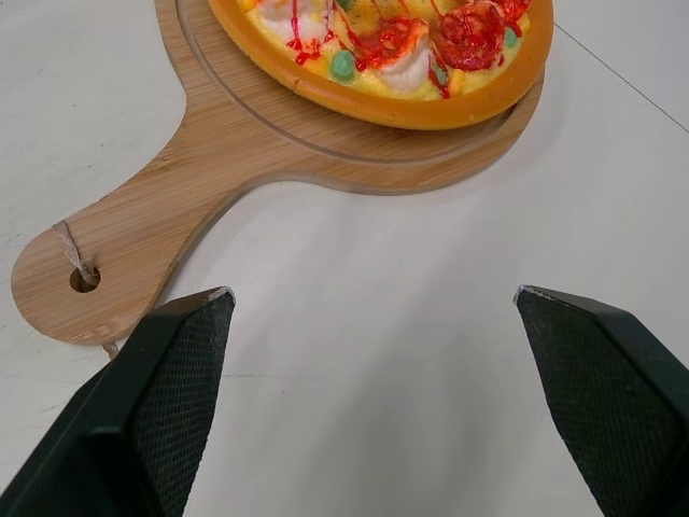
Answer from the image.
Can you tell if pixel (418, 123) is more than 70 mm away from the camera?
Yep

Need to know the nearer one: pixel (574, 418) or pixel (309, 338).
pixel (574, 418)

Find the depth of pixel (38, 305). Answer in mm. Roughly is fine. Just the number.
133

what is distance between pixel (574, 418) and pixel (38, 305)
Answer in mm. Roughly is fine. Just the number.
152

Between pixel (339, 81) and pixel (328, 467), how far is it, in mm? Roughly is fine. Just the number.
145

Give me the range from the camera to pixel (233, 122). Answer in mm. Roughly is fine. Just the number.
167

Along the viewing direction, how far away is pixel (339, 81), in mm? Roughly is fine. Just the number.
168

